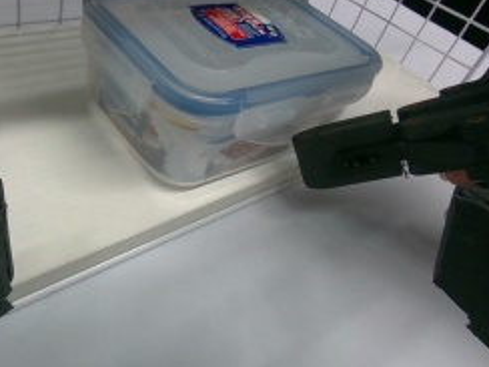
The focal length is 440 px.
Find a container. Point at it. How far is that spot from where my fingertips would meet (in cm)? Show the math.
Where the fingertips would meet: at (219, 211), depth ≈ 11.4 cm
Container: at (229, 53), depth ≈ 17.8 cm
Forward = object depth - fingertip depth = 17.8 - 11.4 = 6.4 cm
Right of the fingertips ≈ 1.0 cm
Down from the fingertips ≈ -6.1 cm
Straight-line distance = √(forward² + right² + down²) = √(6.4² + 1.0² + (-6.1)²) = 8.9 cm
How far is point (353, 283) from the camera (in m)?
0.191
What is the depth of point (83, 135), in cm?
19.8
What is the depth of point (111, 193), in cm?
17.8
